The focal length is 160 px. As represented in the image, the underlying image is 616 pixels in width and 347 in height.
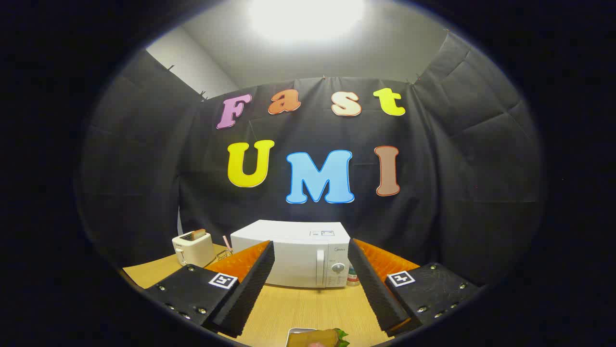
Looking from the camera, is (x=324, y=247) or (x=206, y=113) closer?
(x=324, y=247)

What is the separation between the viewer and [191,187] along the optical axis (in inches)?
34.69

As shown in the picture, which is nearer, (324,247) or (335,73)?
(324,247)

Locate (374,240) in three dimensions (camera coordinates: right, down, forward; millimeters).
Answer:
(327, 369, 734)

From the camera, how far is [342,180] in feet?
2.61

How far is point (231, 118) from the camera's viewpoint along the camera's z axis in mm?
963

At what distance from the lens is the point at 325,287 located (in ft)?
1.45

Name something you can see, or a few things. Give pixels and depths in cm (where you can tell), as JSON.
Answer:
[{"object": "wooden table", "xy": [308, 309]}, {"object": "vertical handle", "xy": [320, 268], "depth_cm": 41.8}, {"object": "white microwave", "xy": [299, 253], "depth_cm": 42.7}, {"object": "food", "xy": [317, 338]}, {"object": "small bottle", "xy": [353, 278], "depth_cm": 43.1}, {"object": "white toaster", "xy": [193, 247], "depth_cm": 44.8}]

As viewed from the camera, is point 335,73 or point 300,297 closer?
point 300,297

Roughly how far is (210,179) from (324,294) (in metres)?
0.97

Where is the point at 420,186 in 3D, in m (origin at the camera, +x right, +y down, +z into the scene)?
(0.597, 0.044, 0.727)

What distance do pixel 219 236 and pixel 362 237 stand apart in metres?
0.86

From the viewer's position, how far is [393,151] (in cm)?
78.2

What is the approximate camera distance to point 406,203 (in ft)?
2.40

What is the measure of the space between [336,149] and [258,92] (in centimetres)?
81.2

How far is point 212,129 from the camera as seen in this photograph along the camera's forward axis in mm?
957

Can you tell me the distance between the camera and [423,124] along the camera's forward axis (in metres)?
0.77

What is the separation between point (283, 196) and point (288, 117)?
1.822 feet
